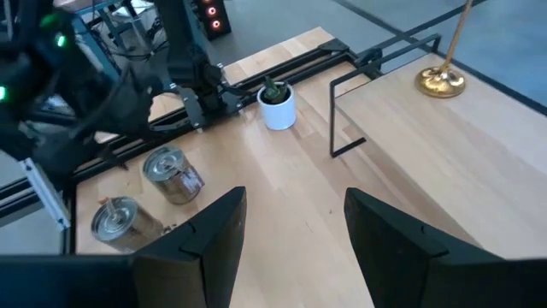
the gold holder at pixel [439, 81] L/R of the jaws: Right.
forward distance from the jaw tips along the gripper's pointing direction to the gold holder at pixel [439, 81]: 0.317 m.
